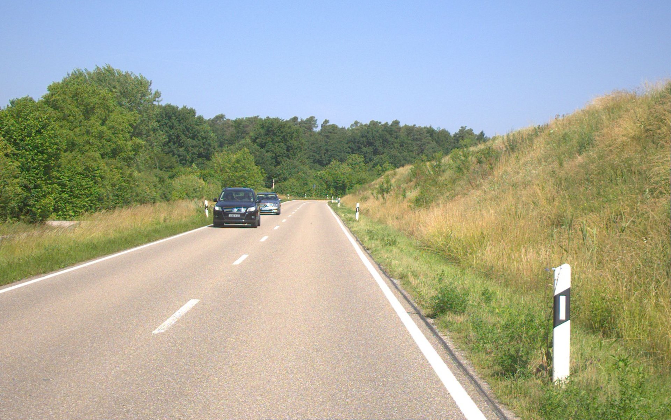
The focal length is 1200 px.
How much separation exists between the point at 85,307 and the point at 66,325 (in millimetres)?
1944

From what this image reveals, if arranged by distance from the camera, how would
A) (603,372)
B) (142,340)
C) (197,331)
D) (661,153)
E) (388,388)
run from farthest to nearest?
1. (661,153)
2. (197,331)
3. (142,340)
4. (603,372)
5. (388,388)

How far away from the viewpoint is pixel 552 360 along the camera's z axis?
9351 mm

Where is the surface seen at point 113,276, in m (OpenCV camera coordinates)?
(-3.61, 1.15, 19.68)

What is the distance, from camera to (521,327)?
11.6 meters

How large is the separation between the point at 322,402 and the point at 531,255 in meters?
11.9

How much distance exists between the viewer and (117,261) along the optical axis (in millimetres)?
24060

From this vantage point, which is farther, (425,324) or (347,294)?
(347,294)

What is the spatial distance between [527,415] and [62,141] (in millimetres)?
49795

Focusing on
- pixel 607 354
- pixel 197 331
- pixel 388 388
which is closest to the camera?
pixel 388 388

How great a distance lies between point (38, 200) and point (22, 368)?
46.0 meters

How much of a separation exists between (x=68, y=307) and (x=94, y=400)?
21.3ft

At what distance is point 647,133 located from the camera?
101 feet

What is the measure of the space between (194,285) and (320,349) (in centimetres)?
737

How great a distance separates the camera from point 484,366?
410 inches

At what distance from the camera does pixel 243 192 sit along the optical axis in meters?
51.6

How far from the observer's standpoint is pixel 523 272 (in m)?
20.1

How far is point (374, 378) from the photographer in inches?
381

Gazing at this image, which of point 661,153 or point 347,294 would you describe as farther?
point 661,153

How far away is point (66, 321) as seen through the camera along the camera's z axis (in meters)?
13.4

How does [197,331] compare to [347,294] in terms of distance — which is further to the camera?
[347,294]

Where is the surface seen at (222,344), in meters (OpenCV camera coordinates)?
(-1.08, 1.35, 11.72)

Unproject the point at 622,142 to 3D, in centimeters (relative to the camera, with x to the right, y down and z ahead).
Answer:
(782, -170, 3234)
